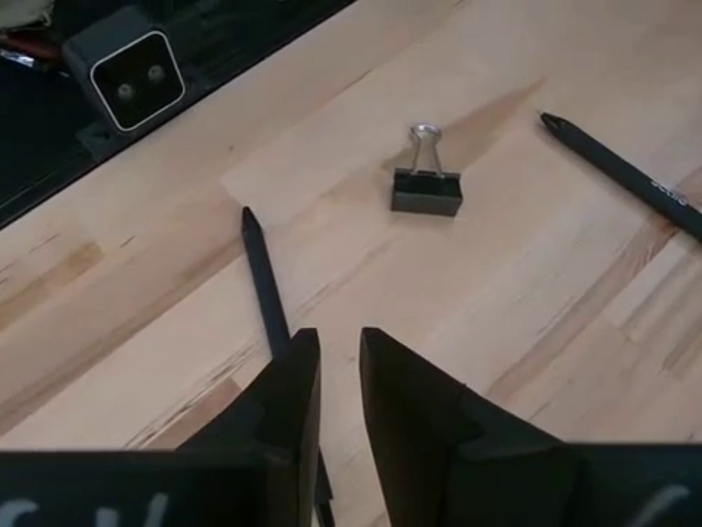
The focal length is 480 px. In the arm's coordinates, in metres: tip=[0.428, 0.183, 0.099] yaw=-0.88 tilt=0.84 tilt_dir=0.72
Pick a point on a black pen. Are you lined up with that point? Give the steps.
Black pen: pixel (669, 204)
Where the gripper would land if lowered straight down: (331, 419)
Offset right in the picture ≈ 0.166 m
Offset up in the picture ≈ 0.097 m
Picture right, in the arm's axes = (cos(yaw), sin(yaw)) = (cos(-0.88), sin(-0.88)) = (0.637, -0.771)
Picture up, in the arm's axes = (-sin(yaw), cos(yaw)) = (0.771, 0.637)
Move = offset right * picture right + offset up * picture up = 0.166 * (0.637, -0.771) + 0.097 * (0.771, 0.637) = (0.181, -0.066) m
Goal = tip + move = (0.428, 0.183) + (0.181, -0.066) = (0.609, 0.117) m
Length of the move = sqrt(0.181^2 + (-0.066)^2) = 0.193 m
Lined up (within 0.02 m)? 0.193 >= 0.02, so no
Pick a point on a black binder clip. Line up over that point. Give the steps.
Black binder clip: pixel (426, 191)
Where the gripper would land if lowered straight down: (331, 419)
Offset right in the picture ≈ 0.048 m
Offset up in the picture ≈ 0.103 m
Picture right, in the arm's axes = (cos(yaw), sin(yaw)) = (cos(-0.88), sin(-0.88)) = (0.637, -0.771)
Picture up, in the arm's axes = (-sin(yaw), cos(yaw)) = (0.771, 0.637)
Move = offset right * picture right + offset up * picture up = 0.048 * (0.637, -0.771) + 0.103 * (0.771, 0.637) = (0.110, 0.029) m
Goal = tip + move = (0.428, 0.183) + (0.110, 0.029) = (0.538, 0.212) m
Length of the move = sqrt(0.110^2 + 0.029^2) = 0.114 m
Already lined up (within 0.02 m)? 0.114 >= 0.02, so no
